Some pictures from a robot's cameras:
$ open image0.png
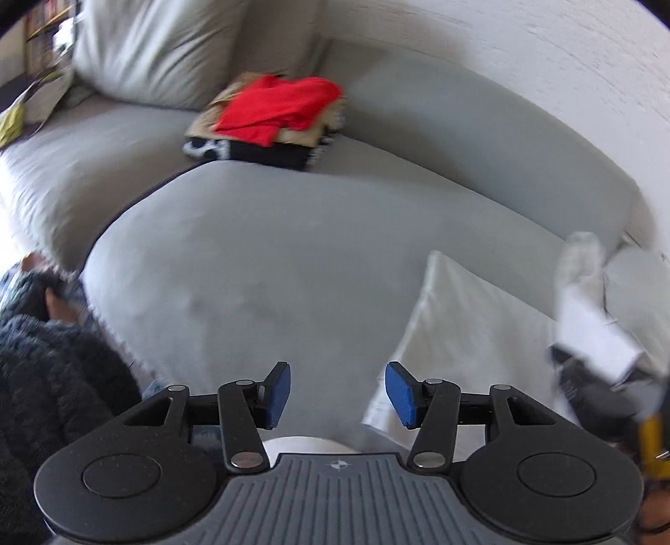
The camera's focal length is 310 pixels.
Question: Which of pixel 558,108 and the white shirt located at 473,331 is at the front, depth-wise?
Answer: white shirt located at 473,331

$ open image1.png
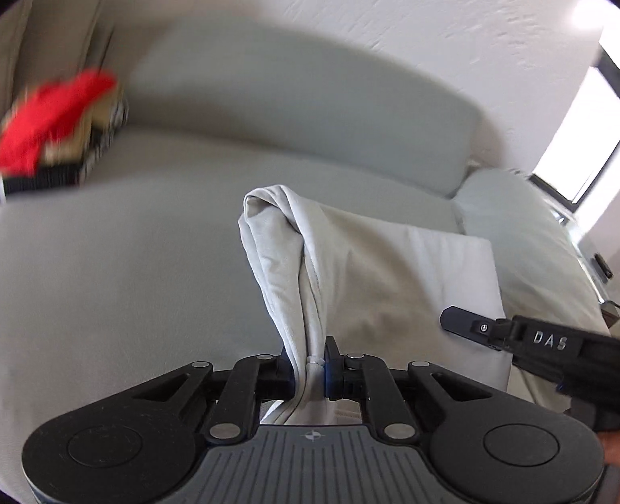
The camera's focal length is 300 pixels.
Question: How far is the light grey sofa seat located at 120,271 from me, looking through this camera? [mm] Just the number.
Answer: 249

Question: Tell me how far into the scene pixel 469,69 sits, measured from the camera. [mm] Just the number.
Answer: 585

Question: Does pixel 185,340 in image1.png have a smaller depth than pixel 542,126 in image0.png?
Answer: yep

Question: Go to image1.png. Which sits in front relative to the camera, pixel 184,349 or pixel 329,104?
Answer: pixel 184,349

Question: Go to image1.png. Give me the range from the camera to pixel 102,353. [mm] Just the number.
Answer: 182

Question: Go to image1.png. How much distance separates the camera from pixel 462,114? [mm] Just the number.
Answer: 570

